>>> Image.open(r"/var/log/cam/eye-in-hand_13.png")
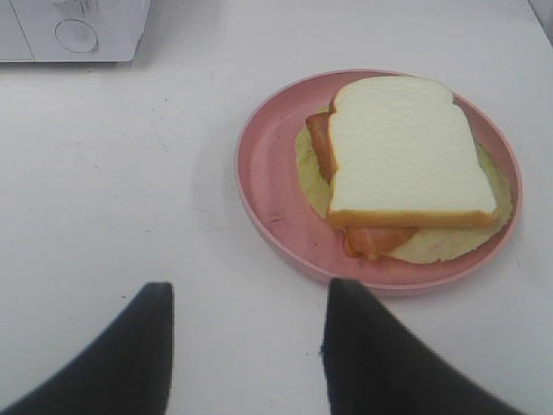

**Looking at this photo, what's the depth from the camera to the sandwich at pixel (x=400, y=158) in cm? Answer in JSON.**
{"answer_cm": 39.6}

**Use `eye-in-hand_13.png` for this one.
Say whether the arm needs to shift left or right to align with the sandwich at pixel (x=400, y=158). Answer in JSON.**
{"answer": "right"}

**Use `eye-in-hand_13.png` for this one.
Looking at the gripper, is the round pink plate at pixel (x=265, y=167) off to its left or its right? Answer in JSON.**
{"answer": "right"}

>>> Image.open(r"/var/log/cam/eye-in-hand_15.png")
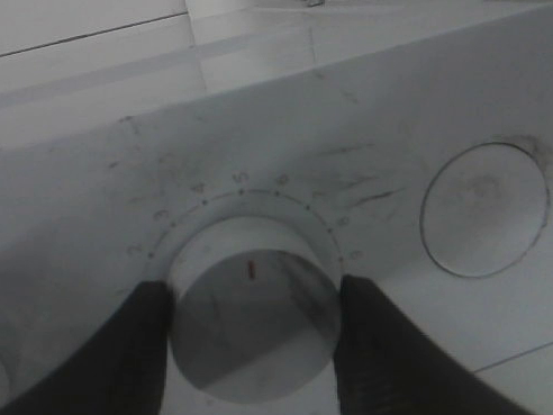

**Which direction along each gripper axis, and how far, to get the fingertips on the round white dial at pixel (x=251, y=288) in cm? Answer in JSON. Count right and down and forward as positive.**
{"right_cm": 0.0, "down_cm": -1.0, "forward_cm": -0.3}

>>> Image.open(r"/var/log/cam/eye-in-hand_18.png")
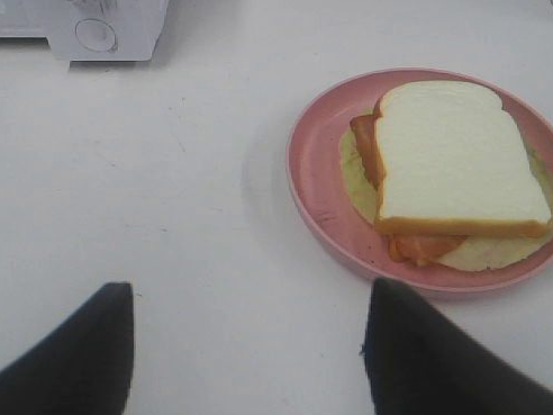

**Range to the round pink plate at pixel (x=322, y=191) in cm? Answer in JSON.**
{"answer_cm": 42.8}

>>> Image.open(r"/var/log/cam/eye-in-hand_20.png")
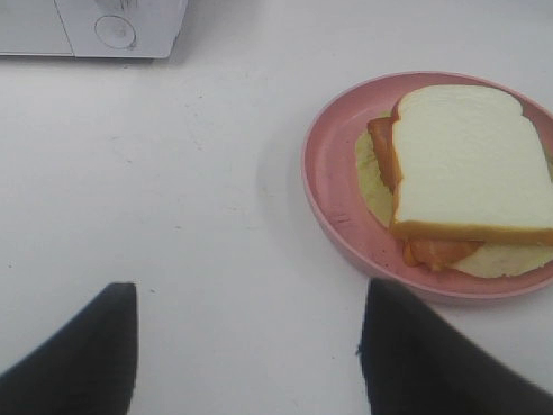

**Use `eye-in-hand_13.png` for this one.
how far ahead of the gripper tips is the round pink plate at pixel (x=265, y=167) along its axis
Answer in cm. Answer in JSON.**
{"answer_cm": 32.0}

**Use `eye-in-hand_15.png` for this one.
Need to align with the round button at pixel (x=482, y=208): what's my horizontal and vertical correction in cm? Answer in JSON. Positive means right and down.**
{"right_cm": 6.0, "down_cm": -1.3}

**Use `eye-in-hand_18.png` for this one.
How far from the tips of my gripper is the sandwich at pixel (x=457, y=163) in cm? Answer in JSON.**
{"answer_cm": 30.0}

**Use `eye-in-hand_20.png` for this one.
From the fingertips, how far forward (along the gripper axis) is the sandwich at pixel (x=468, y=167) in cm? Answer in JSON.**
{"answer_cm": 25.2}

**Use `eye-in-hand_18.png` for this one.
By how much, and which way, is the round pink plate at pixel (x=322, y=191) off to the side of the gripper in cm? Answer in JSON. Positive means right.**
{"right_cm": 6.2}

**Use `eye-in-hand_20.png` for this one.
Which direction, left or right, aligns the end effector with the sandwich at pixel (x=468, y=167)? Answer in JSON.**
{"answer": "right"}

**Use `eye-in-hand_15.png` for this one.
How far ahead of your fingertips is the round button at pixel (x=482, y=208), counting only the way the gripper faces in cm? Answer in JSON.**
{"answer_cm": 2.9}

